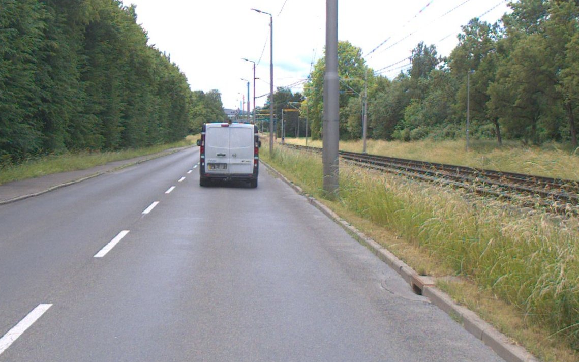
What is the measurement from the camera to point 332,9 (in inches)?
852

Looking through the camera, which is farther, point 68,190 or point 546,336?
point 68,190

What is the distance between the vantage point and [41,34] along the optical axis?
32905mm

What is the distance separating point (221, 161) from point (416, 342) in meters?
18.5

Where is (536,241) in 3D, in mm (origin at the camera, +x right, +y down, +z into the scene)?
(2006, 463, 6816)

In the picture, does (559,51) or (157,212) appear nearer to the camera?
(157,212)

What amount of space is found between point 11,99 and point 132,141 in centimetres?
4065

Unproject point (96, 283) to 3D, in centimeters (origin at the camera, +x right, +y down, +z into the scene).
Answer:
(-201, 102, 858)

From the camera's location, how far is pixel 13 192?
2379 cm

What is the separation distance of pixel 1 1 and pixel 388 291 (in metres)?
21.1

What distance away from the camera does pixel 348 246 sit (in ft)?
40.2

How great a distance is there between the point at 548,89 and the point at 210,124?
3611 centimetres

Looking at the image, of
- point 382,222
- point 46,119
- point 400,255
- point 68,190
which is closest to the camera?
point 400,255

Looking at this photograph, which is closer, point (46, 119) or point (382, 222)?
point (382, 222)

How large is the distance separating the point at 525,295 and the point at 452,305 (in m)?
0.67

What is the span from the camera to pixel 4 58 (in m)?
30.2

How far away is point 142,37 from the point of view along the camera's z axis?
73295mm

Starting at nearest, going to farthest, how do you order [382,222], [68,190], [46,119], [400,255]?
1. [400,255]
2. [382,222]
3. [68,190]
4. [46,119]

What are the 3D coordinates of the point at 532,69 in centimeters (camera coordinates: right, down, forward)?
(1559, -682, 5317)

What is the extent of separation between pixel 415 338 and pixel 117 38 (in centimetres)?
4888

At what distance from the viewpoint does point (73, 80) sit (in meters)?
41.7

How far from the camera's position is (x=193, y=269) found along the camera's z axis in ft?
32.2

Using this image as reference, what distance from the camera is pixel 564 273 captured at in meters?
5.90
